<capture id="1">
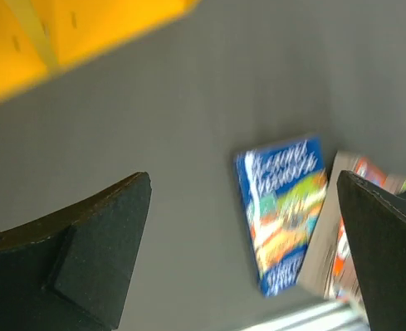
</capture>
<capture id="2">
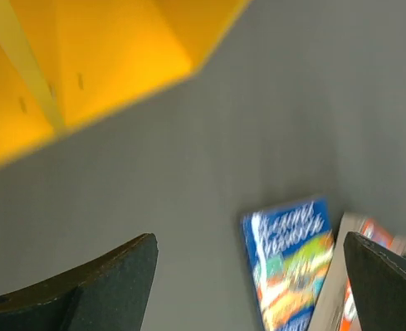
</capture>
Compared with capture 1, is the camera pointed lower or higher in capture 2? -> higher
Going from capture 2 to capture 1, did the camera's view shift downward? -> yes
